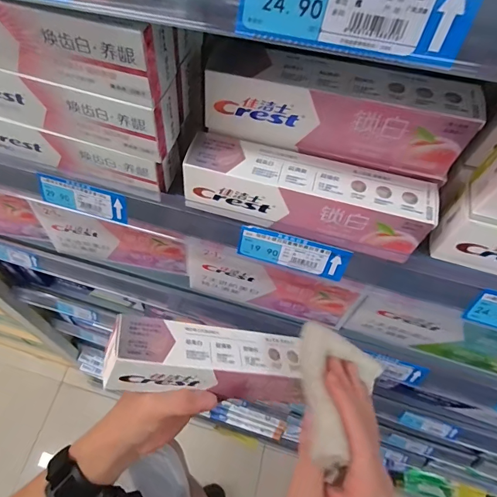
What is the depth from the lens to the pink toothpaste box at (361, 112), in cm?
31.2
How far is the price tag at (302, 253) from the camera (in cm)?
35.9
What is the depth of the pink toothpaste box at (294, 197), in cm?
33.3
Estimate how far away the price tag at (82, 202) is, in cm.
40.3
